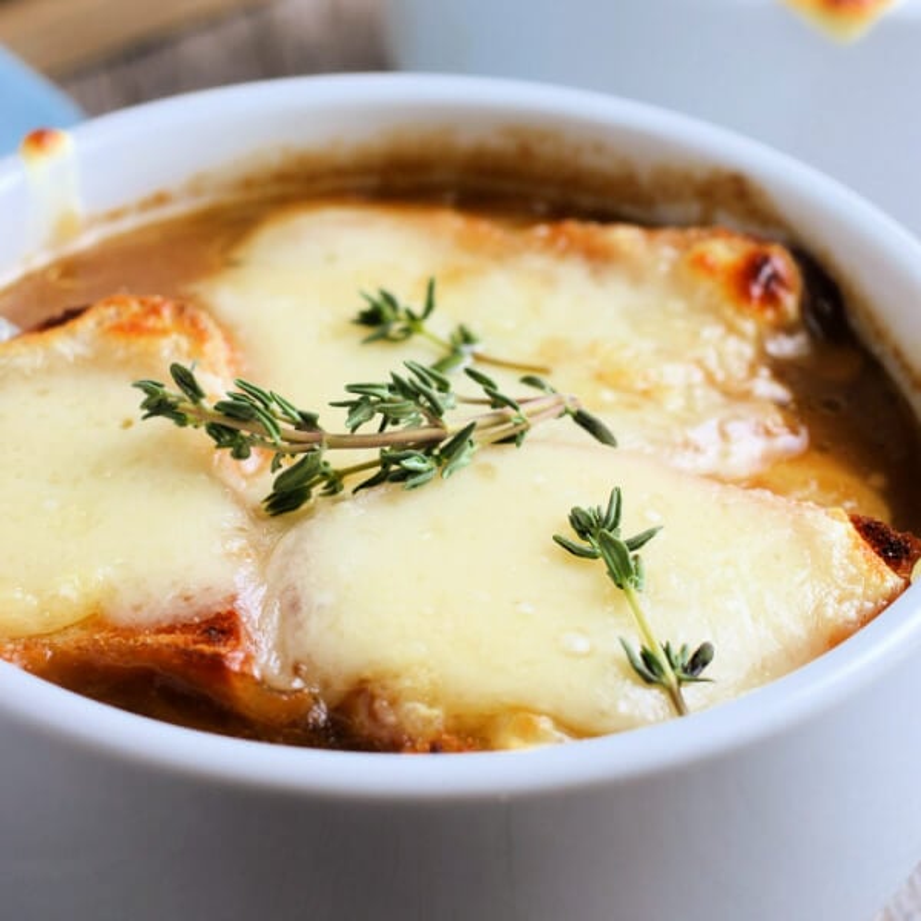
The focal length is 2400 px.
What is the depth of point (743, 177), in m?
0.348
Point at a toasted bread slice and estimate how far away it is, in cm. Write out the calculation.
Position in the image: (553, 613)
Endpoints: (281, 617), (903, 576)
Apparent size = sqrt((903 - 281)^2 + (617 - 576)^2) = 623 px
True size: about 7.0 cm
Depth = focal length * true size / apparent size = 2400 * 7.0 / 623 = 27.0 cm
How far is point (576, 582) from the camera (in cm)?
26.7
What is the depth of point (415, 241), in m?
0.346
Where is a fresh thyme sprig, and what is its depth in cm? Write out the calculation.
Position in the image: (373, 402)
Endpoints: (143, 416), (604, 425)
Apparent size = sqrt((604 - 143)^2 + (425 - 416)^2) = 461 px
True size: about 5.4 cm
Depth = focal length * true size / apparent size = 2400 * 5.4 / 461 = 28.1 cm
